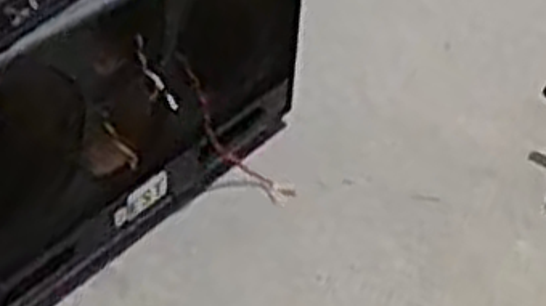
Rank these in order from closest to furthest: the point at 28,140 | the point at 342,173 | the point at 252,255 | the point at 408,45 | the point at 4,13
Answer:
the point at 4,13 < the point at 28,140 < the point at 252,255 < the point at 342,173 < the point at 408,45

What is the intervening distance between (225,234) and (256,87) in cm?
15.9

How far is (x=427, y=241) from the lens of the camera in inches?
45.20

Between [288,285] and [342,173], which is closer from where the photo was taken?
[288,285]

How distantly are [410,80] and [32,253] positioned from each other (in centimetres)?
54.0

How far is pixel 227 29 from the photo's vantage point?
3.688 ft

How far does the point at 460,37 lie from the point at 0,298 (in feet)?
2.33

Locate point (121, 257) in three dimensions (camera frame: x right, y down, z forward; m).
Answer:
(-0.143, 0.098, 1.115)

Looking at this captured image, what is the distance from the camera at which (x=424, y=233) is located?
45.72 inches

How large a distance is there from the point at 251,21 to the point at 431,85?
0.32 m

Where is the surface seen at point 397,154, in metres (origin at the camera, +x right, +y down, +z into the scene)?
(0.143, 0.002, 1.316)

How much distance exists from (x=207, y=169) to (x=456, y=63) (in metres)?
0.40

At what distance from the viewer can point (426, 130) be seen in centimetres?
133.7

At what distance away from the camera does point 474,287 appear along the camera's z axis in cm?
110.3

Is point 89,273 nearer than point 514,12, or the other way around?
point 89,273

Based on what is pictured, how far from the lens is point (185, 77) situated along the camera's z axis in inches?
43.40

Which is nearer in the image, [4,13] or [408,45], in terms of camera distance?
[4,13]

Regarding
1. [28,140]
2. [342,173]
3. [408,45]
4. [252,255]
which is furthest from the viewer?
[408,45]

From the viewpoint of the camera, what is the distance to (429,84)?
1385 millimetres

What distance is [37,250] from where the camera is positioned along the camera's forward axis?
1.05m

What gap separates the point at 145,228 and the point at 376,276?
229mm

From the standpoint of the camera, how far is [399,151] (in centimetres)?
131.8

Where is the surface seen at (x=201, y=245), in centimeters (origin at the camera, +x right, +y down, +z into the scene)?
(-6.8, 9.0, 112.9)
